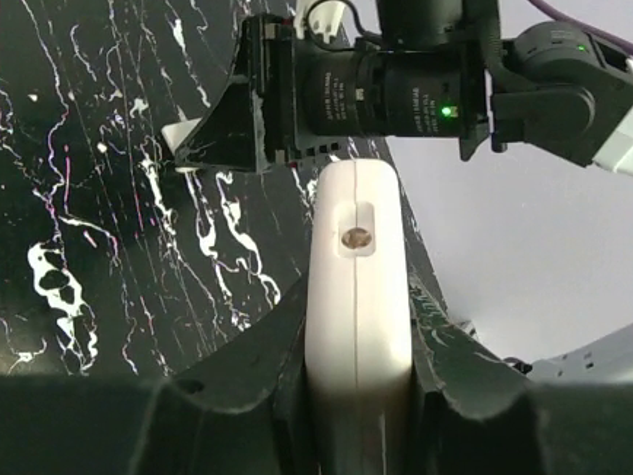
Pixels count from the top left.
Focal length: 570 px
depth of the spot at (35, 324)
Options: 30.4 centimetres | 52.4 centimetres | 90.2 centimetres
30.4 centimetres
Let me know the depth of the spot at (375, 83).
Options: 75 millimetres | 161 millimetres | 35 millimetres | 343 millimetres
343 millimetres
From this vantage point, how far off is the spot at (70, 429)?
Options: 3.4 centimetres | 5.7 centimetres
3.4 centimetres
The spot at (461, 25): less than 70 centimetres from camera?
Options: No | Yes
Yes
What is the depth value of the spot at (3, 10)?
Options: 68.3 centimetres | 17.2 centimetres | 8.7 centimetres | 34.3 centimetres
34.3 centimetres
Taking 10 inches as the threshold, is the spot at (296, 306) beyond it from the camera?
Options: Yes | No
No
